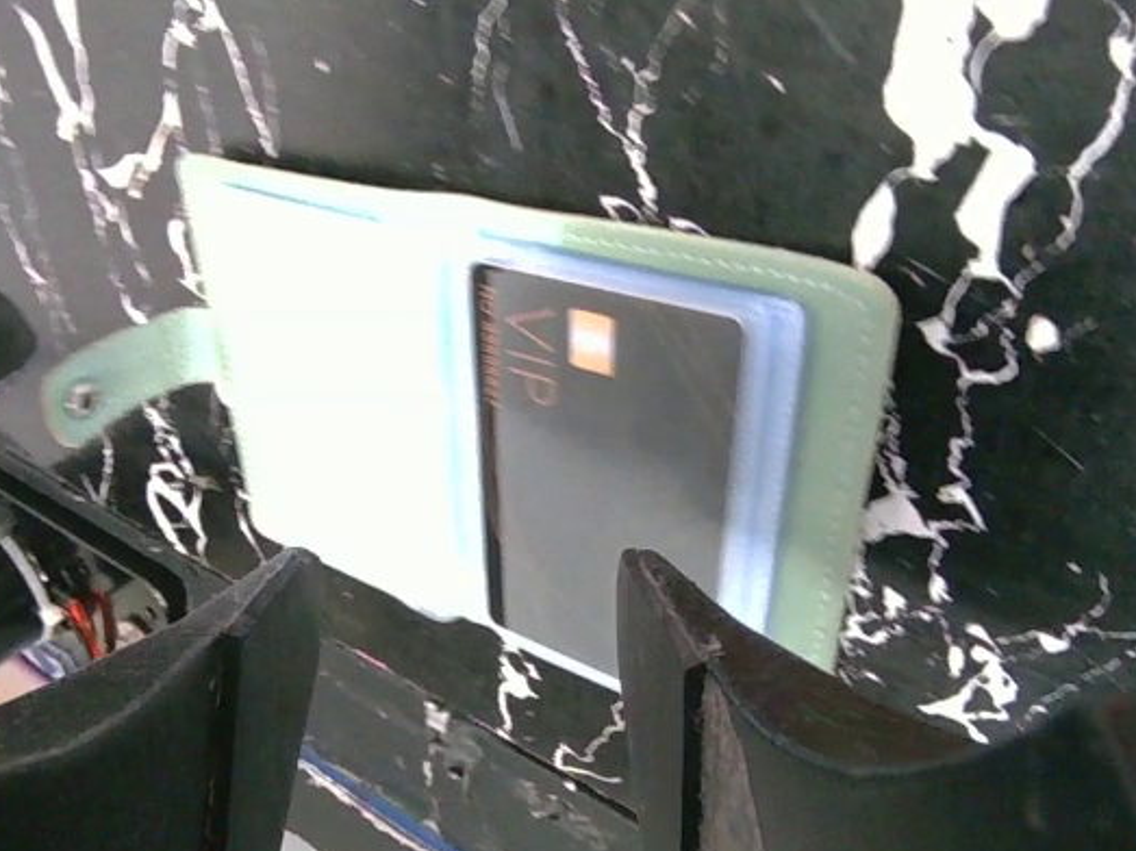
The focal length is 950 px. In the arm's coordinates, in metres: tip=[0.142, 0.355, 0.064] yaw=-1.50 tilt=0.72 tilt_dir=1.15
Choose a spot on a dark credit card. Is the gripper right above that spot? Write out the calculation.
Dark credit card: at (609, 367)
Going straight down, the gripper lands at: (593, 467)
Offset right in the picture: about 0.001 m
Offset up in the picture: about 0.021 m
Picture right, in the arm's axes = (cos(yaw), sin(yaw)) = (cos(-1.50), sin(-1.50)) = (0.071, -0.997)
Picture up, in the arm's axes = (-sin(yaw), cos(yaw)) = (0.997, 0.071)
Move = offset right * picture right + offset up * picture up = 0.001 * (0.071, -0.997) + 0.021 * (0.997, 0.071) = (0.021, 0.000) m
New position = tip + move = (0.142, 0.355) + (0.021, 0.000) = (0.163, 0.355) m
Distance to move = sqrt(0.021^2 + 0.000^2) = 0.021 m
Lined up (within 0.02 m)? 0.021 >= 0.02, so no
